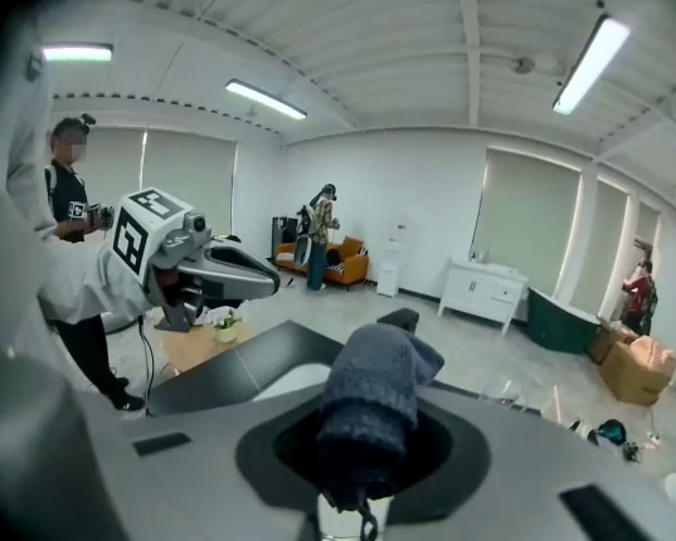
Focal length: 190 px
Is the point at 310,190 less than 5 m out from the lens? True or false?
True.

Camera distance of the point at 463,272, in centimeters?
The point at 463,272 sits about 206.3 cm away.

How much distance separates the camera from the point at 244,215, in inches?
147.7 in from the camera.

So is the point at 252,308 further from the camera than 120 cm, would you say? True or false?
True.

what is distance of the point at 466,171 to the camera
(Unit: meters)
2.196 m from the camera.

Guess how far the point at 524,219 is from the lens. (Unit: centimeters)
Its depth is about 190.2 cm.

